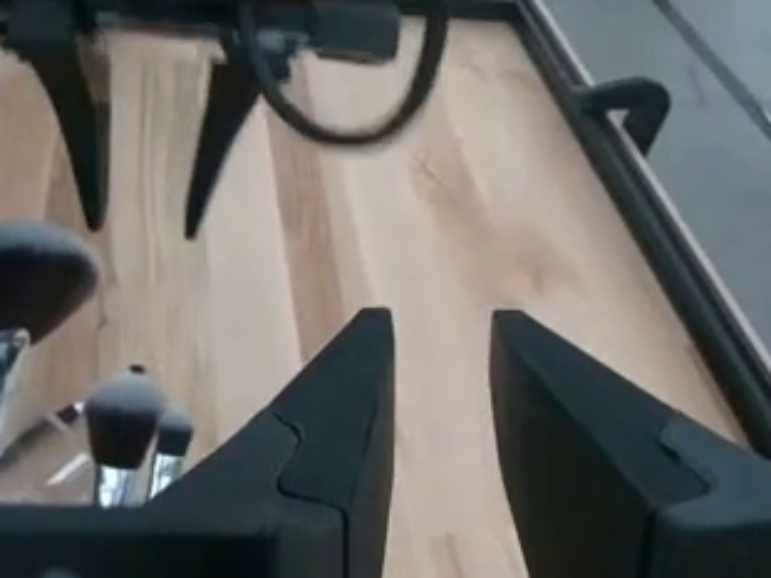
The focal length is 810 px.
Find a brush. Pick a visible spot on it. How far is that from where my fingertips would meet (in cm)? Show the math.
Where the fingertips would meet: at (443, 334), depth ≈ 10.9 cm
Brush: at (122, 405), depth ≈ 24.8 cm
Ahead = object depth - fingertip depth = 24.8 - 10.9 = 13.9 cm
Right of the fingertips ≈ -8.5 cm
Down from the fingertips ≈ 4.6 cm
Total distance = √(ahead² + right² + down²) = √(13.9² + (-8.5)² + 4.6²) = 16.9 cm
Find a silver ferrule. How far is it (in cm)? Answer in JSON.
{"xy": [1, 346], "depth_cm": 26.5}
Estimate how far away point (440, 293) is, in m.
0.46
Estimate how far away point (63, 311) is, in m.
0.28
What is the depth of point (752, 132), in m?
2.27
